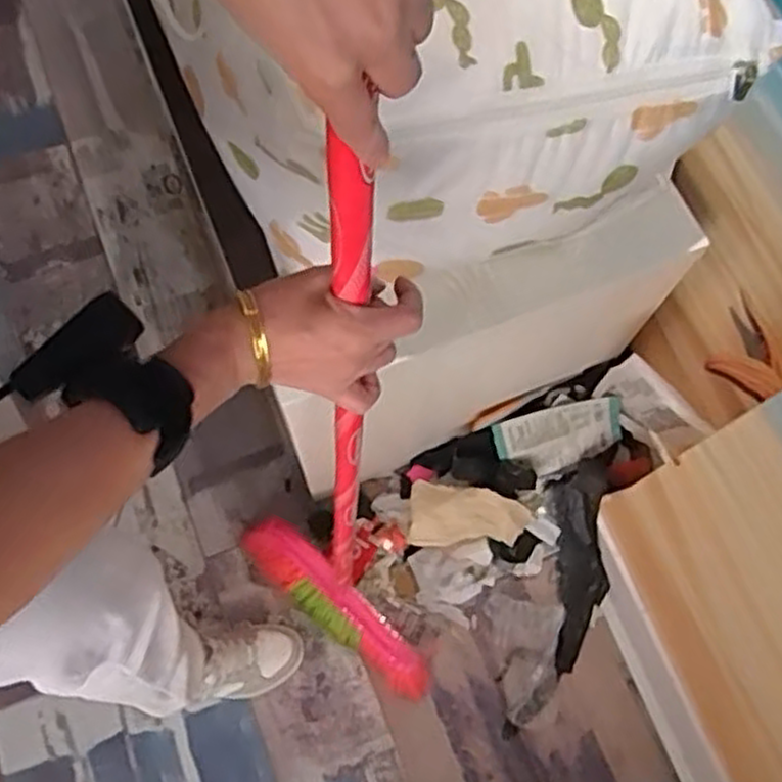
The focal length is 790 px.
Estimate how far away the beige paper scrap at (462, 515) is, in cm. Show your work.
Endpoints: (409, 513), (532, 521)
Physical size ~ 18.3 cm
Apparent size = sqrt((532 - 409)**2 + (521 - 513)**2) = 123 px
Depth = focal length * physical size / apparent size = 790 * 18.3 / 123 = 117.5 cm
